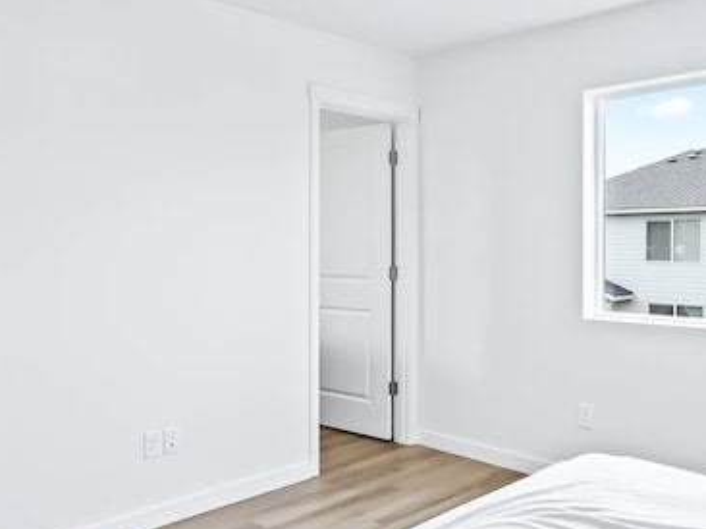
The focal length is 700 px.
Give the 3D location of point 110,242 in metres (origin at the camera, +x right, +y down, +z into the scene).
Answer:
(-1.03, -0.10, 2.98)

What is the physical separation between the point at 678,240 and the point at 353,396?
7.48 feet

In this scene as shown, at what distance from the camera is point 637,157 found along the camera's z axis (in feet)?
11.8

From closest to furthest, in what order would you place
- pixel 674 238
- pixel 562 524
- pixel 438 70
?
pixel 562 524 → pixel 674 238 → pixel 438 70

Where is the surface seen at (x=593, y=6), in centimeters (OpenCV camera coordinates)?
(117, -126, 341)

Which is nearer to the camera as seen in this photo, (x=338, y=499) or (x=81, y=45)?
(x=81, y=45)

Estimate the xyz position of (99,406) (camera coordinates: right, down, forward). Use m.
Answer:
(-1.07, 0.60, 2.97)

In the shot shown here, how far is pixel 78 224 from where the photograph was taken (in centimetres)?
288

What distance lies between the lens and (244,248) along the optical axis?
11.5 feet

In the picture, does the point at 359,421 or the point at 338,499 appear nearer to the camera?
the point at 338,499

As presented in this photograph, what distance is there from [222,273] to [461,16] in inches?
69.9

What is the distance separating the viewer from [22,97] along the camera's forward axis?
2694 mm

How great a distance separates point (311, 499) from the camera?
3.51 m

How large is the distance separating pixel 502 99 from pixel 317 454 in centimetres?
224

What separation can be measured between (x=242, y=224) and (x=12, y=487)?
1.51 metres

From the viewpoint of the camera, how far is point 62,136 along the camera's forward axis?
111 inches

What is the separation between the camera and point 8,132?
2659 millimetres

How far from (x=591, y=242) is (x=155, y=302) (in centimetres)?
222

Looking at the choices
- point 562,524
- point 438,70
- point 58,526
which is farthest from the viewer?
point 438,70

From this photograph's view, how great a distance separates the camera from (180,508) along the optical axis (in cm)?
323

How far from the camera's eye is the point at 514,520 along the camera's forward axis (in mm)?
1714

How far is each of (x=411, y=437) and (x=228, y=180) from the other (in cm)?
205

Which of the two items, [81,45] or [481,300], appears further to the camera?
[481,300]
